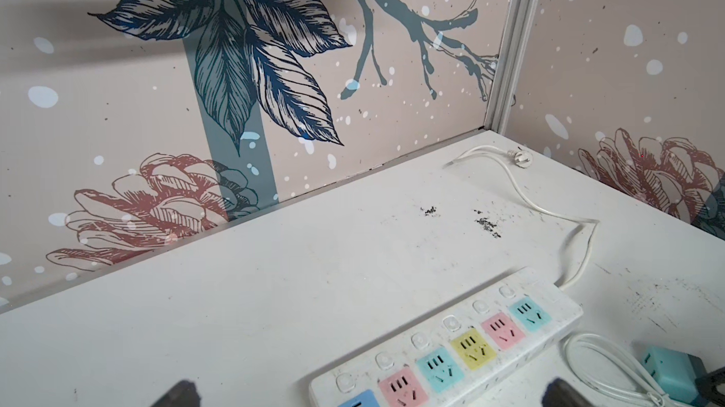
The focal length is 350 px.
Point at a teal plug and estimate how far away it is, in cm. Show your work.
Pixel: (675, 368)
Edges: (670, 397), (683, 353)
Span in pixels = √((683 − 670)² + (397 − 353)²) = 46 px
Actual span ≈ 4.5 cm
Distance = focal length × actual span ÷ span in pixels = 350 × 4.5 ÷ 46 = 34.2 cm
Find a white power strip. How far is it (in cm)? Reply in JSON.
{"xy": [382, 399], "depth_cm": 30.6}
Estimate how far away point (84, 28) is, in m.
0.374
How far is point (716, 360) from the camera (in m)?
0.379
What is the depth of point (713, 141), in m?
0.552
